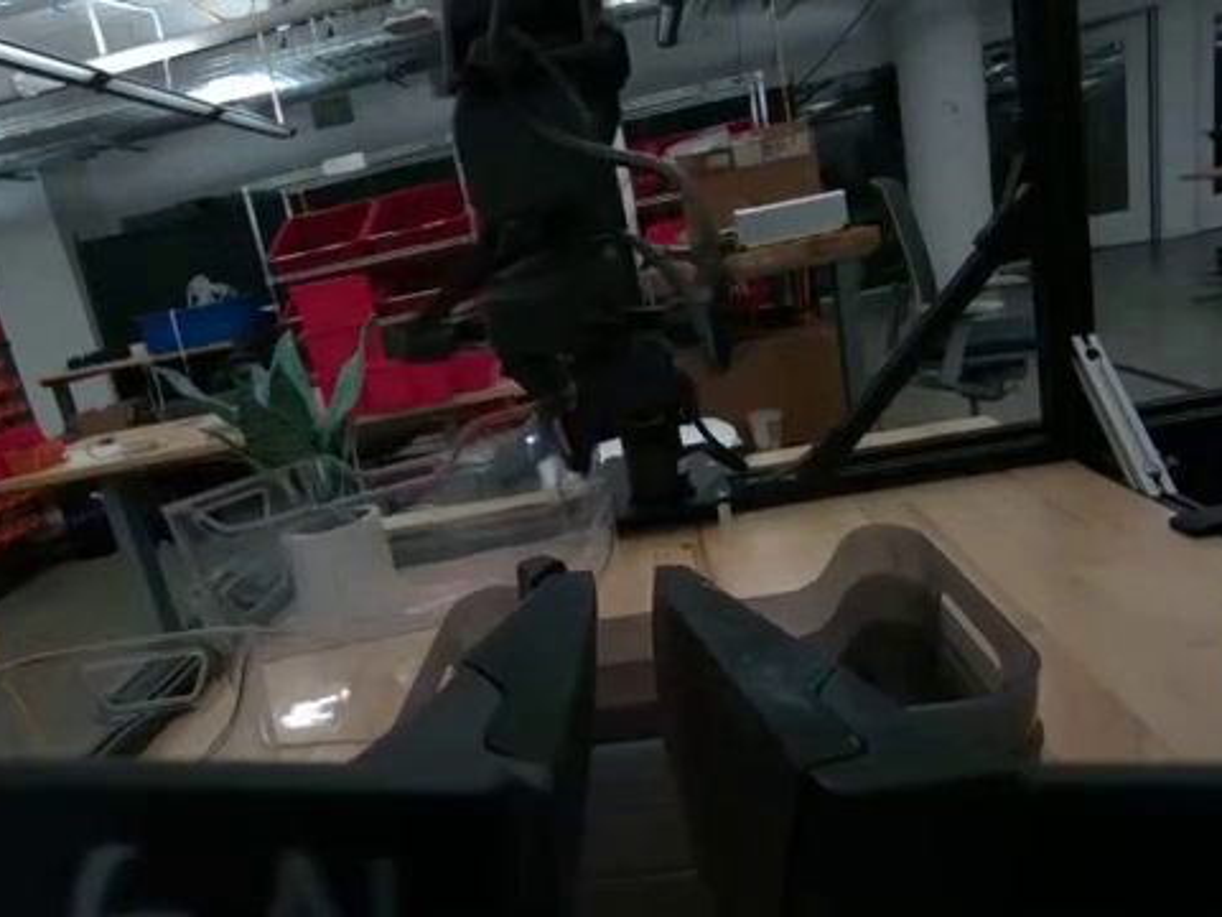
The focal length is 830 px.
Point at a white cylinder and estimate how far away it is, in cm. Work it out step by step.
Position in the image: (943, 126)
Opposite edges: (904, 144), (986, 139)
Size in pixels = √((986 - 904)² + (144 - 139)²) = 82 px
Actual size ≈ 37.4 cm
Depth = focal length · actual size / size in pixels = 830 · 37.4 / 82 = 378.6 cm
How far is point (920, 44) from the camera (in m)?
3.93
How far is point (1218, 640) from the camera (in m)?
0.43
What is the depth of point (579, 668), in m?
0.07
